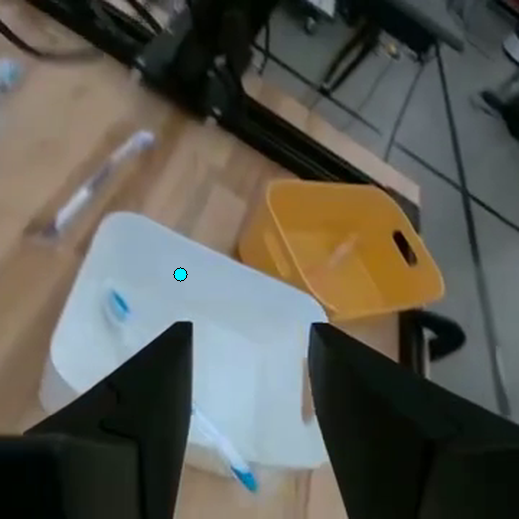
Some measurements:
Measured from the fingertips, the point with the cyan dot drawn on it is 275 millimetres away.
